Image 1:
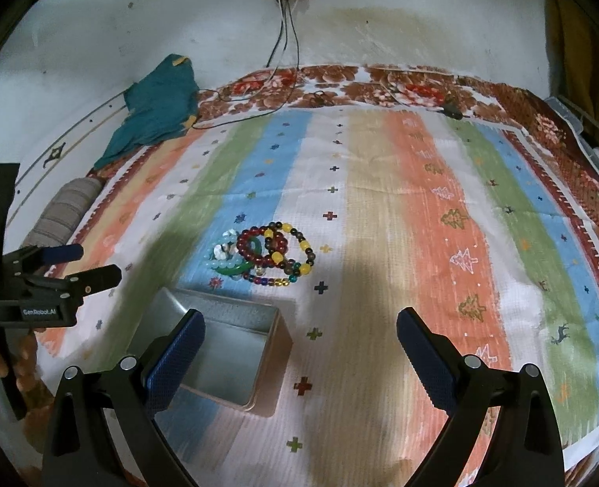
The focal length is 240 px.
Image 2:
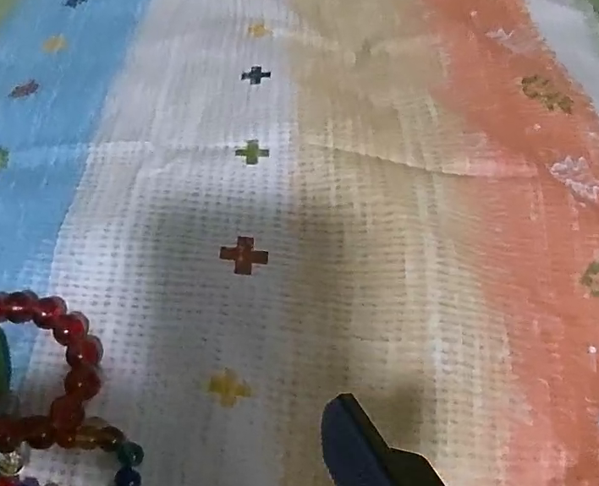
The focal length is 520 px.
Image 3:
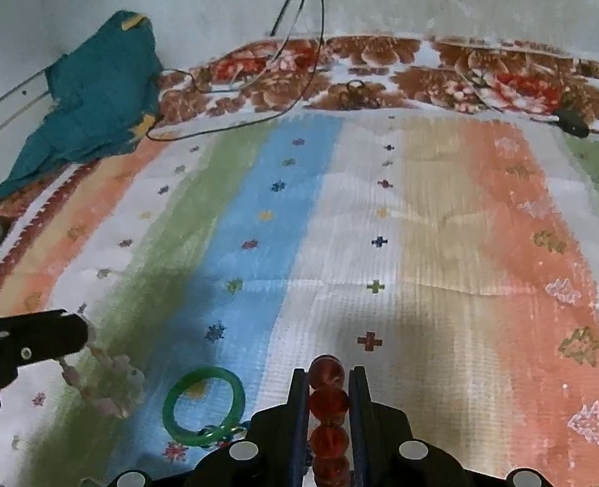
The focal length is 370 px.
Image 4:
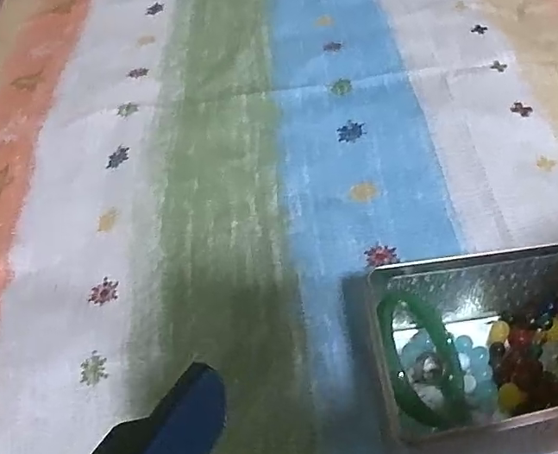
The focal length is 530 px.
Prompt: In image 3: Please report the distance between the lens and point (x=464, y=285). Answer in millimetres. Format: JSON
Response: {"result_mm": 311}

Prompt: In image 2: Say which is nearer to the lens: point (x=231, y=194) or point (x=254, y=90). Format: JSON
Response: {"result": "point (x=231, y=194)"}

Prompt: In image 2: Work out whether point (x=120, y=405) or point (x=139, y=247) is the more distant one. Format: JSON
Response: {"result": "point (x=139, y=247)"}

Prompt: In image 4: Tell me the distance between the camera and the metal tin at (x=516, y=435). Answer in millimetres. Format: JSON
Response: {"result_mm": 204}

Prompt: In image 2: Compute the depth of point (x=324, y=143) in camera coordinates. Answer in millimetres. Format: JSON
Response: {"result_mm": 260}

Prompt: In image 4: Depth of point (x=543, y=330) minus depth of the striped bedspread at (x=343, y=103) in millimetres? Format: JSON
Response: {"result_mm": -147}

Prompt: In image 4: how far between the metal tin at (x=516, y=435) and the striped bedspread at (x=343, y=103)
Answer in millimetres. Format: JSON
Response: {"result_mm": 302}

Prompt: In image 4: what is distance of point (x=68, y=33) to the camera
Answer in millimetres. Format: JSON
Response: {"result_mm": 554}

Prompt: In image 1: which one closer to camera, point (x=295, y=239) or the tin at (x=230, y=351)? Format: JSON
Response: {"result": "tin at (x=230, y=351)"}

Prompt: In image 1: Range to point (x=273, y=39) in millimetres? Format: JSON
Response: {"result_mm": 725}

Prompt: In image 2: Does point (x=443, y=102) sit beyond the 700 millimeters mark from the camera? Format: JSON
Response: {"result": false}

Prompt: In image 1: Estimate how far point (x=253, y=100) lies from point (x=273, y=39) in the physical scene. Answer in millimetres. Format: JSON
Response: {"result_mm": 320}

